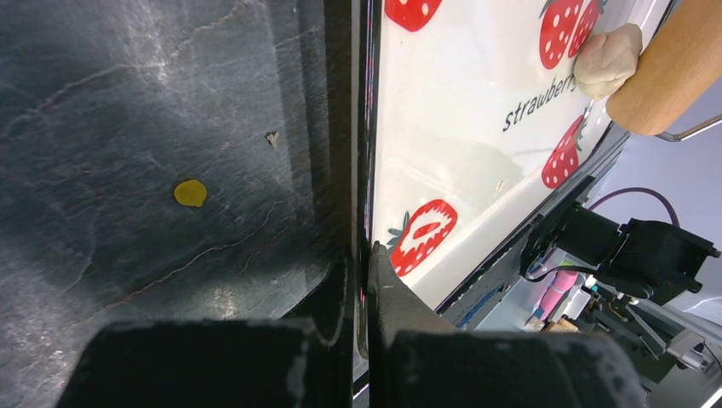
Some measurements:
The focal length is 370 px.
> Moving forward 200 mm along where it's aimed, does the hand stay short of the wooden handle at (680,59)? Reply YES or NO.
NO
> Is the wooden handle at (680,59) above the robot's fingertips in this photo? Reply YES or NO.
YES.
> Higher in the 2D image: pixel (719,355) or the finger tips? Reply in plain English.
The finger tips are higher in the 2D image.
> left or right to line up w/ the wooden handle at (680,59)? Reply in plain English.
With the gripper as reference, the wooden handle at (680,59) sits to the right.
